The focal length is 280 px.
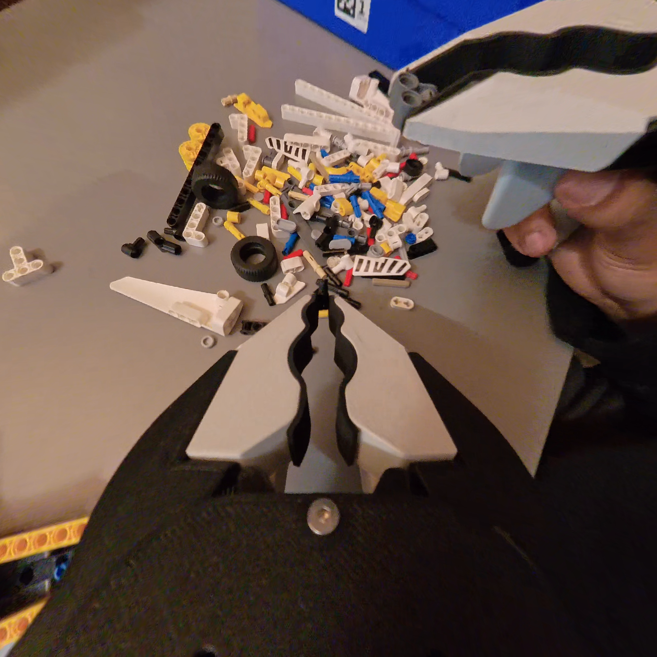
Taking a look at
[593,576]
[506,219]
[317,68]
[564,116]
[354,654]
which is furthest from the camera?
[317,68]

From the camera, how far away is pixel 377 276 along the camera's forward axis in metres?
0.197

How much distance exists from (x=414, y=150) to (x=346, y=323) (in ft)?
0.670

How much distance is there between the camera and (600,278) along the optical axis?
6.15 inches

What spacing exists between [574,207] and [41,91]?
15.53 inches

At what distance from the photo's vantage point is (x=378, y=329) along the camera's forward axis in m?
0.108

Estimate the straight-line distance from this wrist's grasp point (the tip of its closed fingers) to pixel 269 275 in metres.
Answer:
0.059

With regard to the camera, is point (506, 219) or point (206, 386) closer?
point (206, 386)

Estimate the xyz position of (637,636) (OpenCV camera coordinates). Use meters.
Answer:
(0.151, 0.151, 0.135)

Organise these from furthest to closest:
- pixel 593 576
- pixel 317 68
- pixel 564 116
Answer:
pixel 317 68 → pixel 593 576 → pixel 564 116

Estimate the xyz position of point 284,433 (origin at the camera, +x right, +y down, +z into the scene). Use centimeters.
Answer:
(-1.1, 2.6, 6.9)

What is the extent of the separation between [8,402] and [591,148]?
11.36 inches

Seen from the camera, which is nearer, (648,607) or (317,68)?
(648,607)

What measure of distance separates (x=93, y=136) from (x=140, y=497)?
0.294 m

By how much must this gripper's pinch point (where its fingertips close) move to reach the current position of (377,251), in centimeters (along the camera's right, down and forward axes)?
(3.6, -4.1, 4.6)

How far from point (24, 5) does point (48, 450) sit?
42.1cm

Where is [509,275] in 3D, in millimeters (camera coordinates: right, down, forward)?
(137, -40, 208)

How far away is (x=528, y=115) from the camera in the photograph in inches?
3.17

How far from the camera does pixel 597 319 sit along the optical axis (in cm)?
19.1

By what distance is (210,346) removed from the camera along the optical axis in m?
0.174

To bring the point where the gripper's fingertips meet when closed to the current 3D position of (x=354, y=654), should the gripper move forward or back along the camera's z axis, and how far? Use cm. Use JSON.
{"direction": "back", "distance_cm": 11.6}

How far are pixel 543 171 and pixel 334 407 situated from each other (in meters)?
0.147

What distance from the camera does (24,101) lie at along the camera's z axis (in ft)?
0.753

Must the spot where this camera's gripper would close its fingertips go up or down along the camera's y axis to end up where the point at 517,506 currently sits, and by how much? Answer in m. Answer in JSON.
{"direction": "down", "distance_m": 0.050}

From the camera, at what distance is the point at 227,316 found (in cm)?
16.8

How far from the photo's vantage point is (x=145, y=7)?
0.280 m

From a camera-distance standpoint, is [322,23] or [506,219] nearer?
[506,219]
